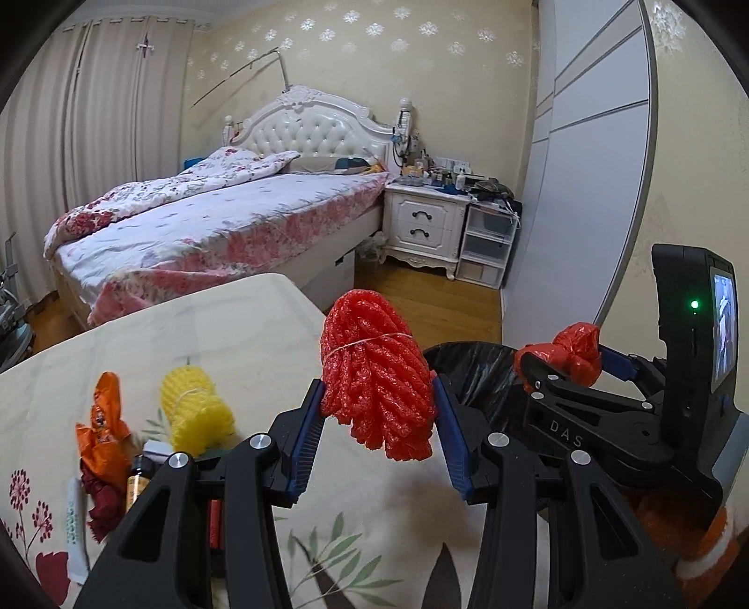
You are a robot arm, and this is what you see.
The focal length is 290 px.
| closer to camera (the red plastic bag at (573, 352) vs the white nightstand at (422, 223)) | red plastic bag |
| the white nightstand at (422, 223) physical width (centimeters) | 51.2 |
